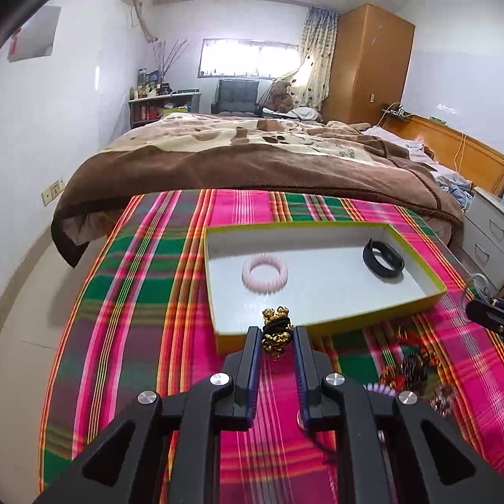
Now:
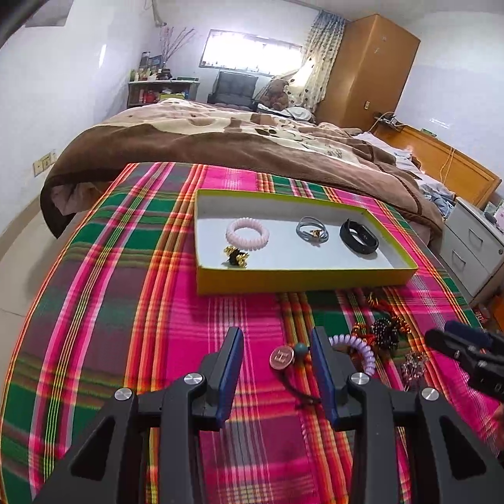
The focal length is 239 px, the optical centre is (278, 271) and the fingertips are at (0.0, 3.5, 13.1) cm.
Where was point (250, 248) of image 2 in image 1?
[269, 292]
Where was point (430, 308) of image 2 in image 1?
[460, 329]
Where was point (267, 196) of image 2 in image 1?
[282, 225]
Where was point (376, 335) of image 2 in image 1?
[405, 376]
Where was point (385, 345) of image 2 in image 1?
[415, 387]
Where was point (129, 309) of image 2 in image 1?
[150, 375]
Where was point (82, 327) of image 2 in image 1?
[105, 395]
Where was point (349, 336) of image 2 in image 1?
[378, 385]
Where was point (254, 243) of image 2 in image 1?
[272, 285]
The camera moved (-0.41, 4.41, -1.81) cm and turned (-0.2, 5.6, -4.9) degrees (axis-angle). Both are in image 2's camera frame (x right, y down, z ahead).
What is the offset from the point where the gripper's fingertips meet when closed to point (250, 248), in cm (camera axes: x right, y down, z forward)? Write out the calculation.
In image 1: (269, 292)
Lens distortion: small
Without the rotation = (269, 292) rotated by (0.2, -5.6, 4.9) degrees = (244, 289)
Disparity in y = 289 - 248 = 41 px
Pixels from centre = 289 - 271 = 18 px
Depth = (focal length × move down - pixels from centre × move ahead) / disparity = (239 × 4.41 - 18 × (-1.81)) / 41 = (1053.99 - (-32.58)) / 41 = 1086.57 / 41 = 26.5 cm
Right of the camera = (x - centre x) × depth / focal length = (250 - 278) × 26.5 / 239 = -3.1 cm
Down from the camera = (y - centre y) × depth / focal length = (248 - 271) × 26.5 / 239 = -2.6 cm
Offset = (right, down, depth) - fingertips = (-3.1, -2.6, 26.5) - (0.0, 3.5, 13.1) = (-3.1, -6.1, 13.4) cm
Between the fingers? no
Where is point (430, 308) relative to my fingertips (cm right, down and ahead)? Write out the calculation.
In image 1: (460, 329)
Lens distortion: too large to triangulate
Estimated depth ≈ 28.6 cm
Right of the camera ≈ 21.6 cm
Down from the camera ≈ 5.2 cm
Offset = (right, down, depth) - fingertips = (21.6, 5.2, 28.6) - (0.0, 3.5, 13.1) = (21.6, 1.7, 15.5) cm
Between the fingers? no
